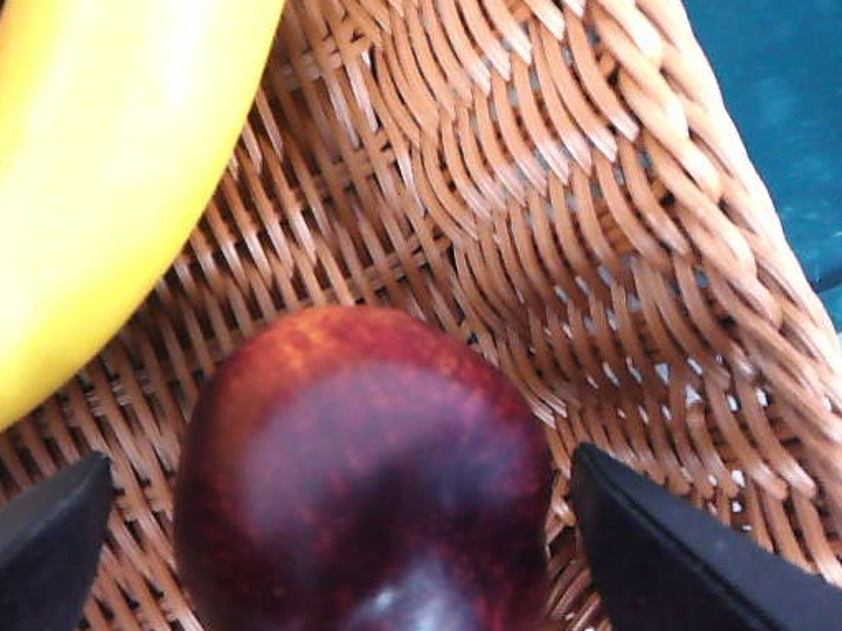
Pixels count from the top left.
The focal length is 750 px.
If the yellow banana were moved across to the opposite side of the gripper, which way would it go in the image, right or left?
Right.
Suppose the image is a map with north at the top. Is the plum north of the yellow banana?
No.
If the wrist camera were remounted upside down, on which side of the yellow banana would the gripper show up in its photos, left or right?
Left.
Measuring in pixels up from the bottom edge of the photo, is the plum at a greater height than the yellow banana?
No.
